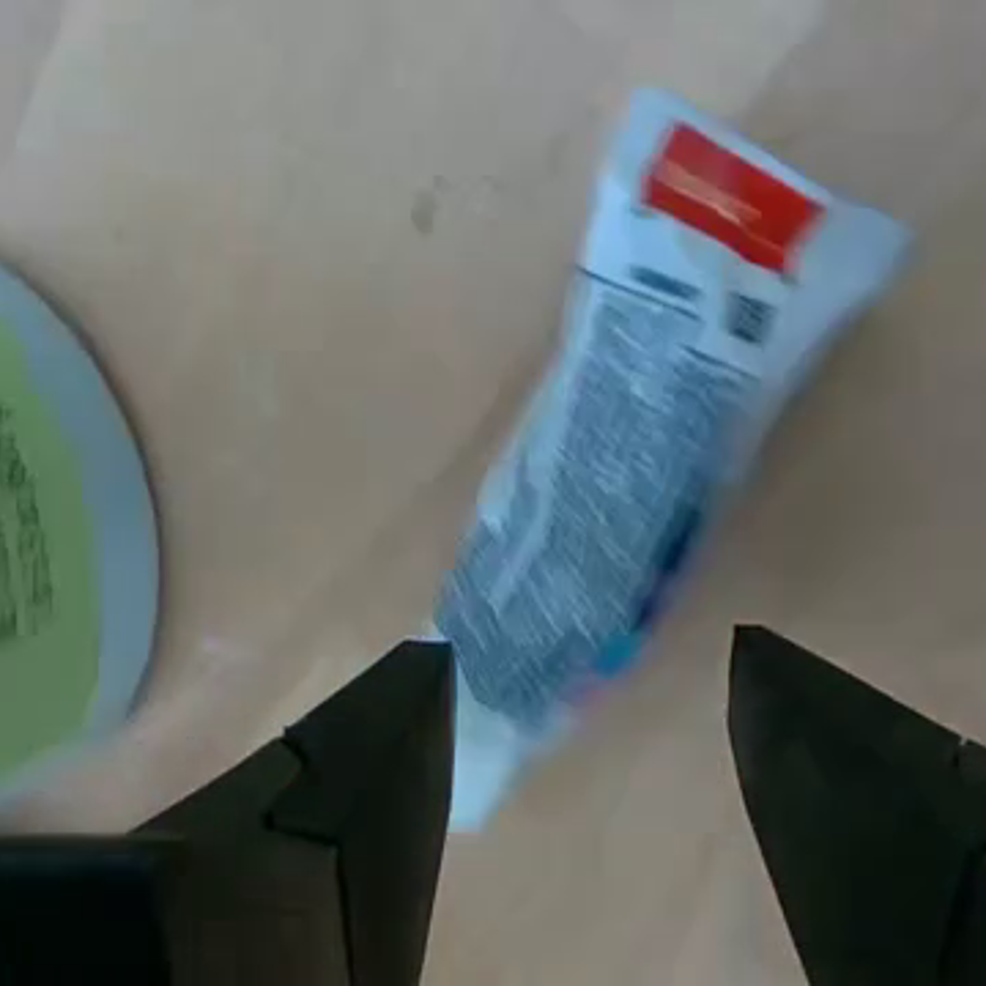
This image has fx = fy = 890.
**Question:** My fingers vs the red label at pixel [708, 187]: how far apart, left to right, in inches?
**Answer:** Right by 0.4 in.

